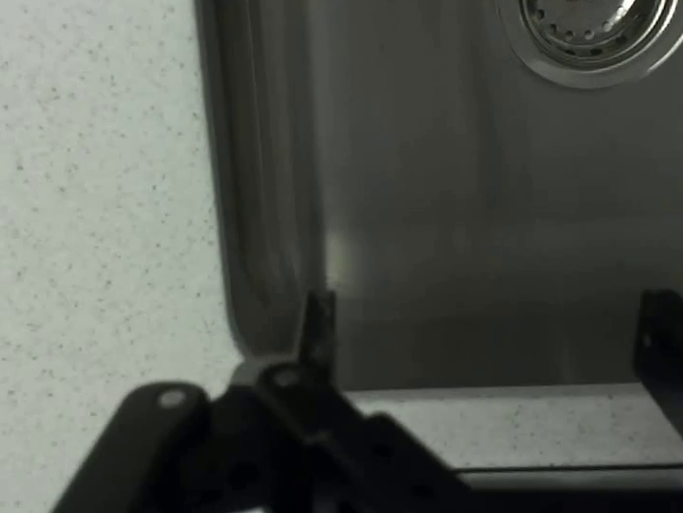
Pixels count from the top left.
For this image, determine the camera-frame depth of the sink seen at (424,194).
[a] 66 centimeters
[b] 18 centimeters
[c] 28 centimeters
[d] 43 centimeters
d
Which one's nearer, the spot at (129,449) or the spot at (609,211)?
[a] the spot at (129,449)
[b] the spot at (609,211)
a
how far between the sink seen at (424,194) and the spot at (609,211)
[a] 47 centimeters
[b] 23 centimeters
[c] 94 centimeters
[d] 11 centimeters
d
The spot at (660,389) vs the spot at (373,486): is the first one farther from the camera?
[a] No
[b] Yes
b
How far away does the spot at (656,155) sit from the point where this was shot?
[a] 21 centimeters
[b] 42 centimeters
b
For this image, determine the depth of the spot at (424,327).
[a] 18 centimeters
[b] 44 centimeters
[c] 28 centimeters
b
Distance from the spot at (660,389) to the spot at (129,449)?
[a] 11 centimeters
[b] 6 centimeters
a
